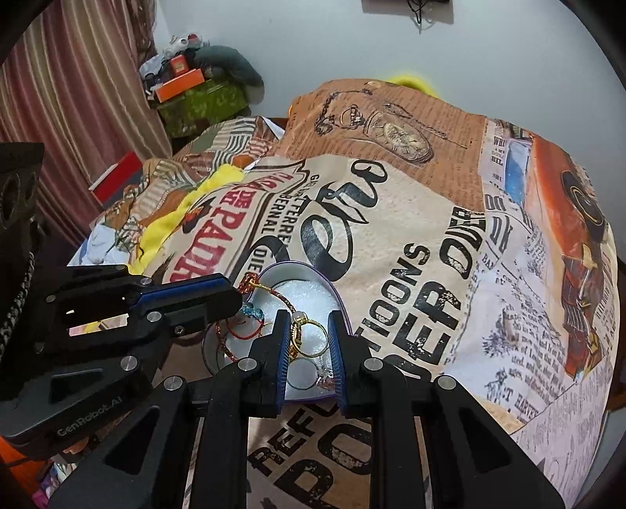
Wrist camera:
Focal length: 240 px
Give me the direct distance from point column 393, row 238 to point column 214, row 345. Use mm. 165 mm
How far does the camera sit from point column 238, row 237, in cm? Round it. 23 cm
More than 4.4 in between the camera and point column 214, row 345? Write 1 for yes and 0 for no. 1
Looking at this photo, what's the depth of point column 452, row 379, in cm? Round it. 6 cm
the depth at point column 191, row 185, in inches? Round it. 29 in
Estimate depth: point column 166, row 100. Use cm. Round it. 97 cm
